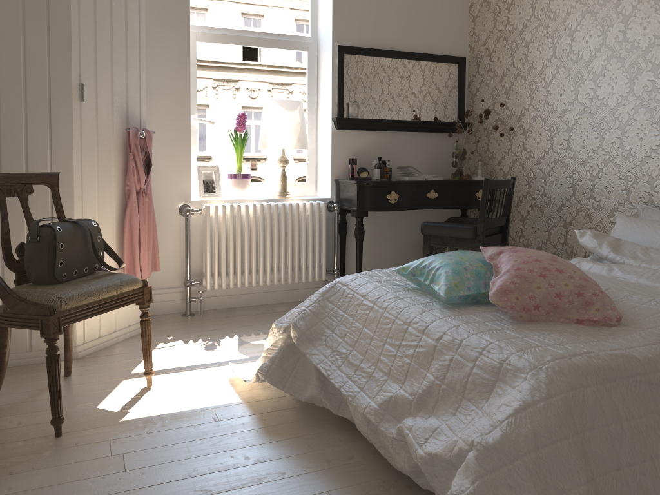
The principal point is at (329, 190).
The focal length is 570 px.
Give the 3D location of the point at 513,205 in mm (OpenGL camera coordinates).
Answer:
(1251, -103, -3880)

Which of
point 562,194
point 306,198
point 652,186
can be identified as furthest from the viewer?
point 306,198

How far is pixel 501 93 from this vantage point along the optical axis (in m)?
3.98

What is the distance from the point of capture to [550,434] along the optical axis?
1116 millimetres

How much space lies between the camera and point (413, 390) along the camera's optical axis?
1.54 m

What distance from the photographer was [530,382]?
122 centimetres

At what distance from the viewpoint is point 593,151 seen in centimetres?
326

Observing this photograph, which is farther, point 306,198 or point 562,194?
point 306,198

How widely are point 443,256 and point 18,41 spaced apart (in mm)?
2097

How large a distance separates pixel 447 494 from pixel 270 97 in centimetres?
319

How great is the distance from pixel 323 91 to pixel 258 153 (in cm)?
63

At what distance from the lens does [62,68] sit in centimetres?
263

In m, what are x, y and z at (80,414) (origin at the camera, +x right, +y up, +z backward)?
(-0.93, -0.83, -2.12)

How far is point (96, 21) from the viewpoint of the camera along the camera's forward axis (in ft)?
9.13

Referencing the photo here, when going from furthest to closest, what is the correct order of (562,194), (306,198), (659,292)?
(306,198), (562,194), (659,292)

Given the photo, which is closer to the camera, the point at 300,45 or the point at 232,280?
the point at 232,280

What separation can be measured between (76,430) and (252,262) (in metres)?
1.66

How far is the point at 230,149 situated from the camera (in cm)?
388

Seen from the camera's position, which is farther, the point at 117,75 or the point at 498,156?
the point at 498,156

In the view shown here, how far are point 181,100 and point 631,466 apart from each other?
3.00 m

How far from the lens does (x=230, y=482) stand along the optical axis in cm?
167

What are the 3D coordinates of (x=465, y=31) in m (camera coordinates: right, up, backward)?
(1.02, 1.20, -4.28)

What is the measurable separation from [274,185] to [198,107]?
742mm
